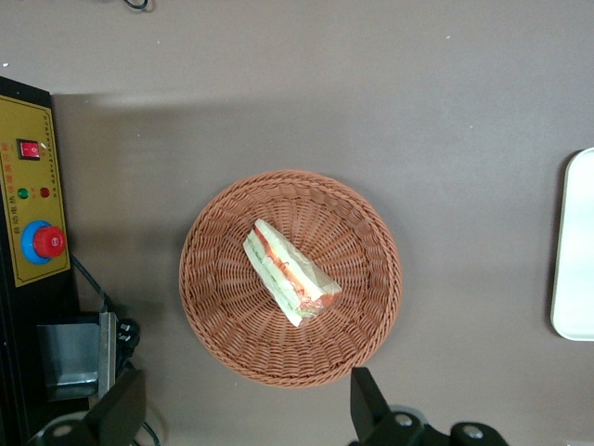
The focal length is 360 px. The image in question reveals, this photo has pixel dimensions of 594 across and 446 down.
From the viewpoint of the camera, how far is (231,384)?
0.561 m

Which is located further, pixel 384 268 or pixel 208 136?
pixel 208 136

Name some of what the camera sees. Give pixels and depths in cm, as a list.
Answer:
- tray [574, 245]: 49.7 cm
- basket [223, 308]: 52.8 cm
- sandwich [289, 271]: 42.3 cm

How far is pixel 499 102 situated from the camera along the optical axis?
483 mm

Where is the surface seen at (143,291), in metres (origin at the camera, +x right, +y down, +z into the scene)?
(-0.240, 0.097, 0.550)

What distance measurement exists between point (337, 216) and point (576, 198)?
328 mm

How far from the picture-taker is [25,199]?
17.85 inches

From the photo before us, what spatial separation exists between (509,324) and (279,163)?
15.99 inches

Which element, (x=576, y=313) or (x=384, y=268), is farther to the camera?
(x=576, y=313)

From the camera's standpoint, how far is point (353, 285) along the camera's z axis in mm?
512

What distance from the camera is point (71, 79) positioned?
51.7 centimetres

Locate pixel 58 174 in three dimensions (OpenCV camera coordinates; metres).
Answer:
(-0.350, -0.078, 0.520)

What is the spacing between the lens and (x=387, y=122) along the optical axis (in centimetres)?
49.6

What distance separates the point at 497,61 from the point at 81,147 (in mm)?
597

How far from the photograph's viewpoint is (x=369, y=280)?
0.510 m

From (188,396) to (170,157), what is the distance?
1.222 ft

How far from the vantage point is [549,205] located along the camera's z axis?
0.496m
